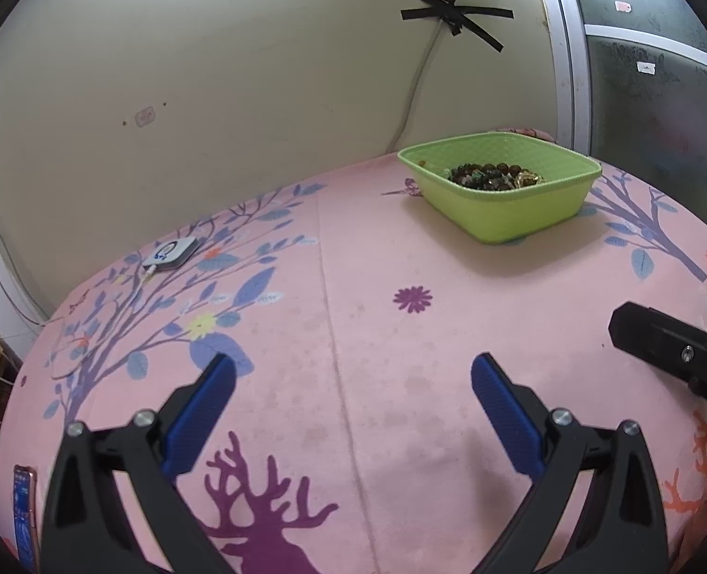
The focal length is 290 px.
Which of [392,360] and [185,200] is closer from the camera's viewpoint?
[392,360]

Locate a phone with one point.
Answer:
(25, 518)

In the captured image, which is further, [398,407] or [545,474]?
[398,407]

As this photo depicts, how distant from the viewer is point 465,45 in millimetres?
329

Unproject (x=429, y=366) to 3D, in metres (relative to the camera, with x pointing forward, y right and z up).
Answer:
(0.153, 0.042, -0.045)

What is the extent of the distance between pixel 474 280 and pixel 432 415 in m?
0.10

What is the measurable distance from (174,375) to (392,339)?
0.17 metres

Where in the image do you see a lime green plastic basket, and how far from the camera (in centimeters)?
(526, 213), 18.9 centimeters

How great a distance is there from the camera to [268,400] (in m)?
0.16

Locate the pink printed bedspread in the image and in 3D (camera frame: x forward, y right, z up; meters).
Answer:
[372, 274], at (0.226, 0.015, 0.010)

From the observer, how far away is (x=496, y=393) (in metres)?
0.09

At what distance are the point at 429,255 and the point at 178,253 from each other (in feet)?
1.03

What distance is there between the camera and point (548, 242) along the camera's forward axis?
0.20 metres

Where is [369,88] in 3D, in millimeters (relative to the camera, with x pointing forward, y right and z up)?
(363, 25, 301)

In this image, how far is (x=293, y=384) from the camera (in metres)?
0.16

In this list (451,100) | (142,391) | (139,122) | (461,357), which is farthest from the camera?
(451,100)

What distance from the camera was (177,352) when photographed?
0.20m

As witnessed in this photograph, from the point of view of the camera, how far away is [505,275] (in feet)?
0.62

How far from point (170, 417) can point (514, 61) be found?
64.6 cm

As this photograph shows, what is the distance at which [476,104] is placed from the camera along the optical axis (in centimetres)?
40.2
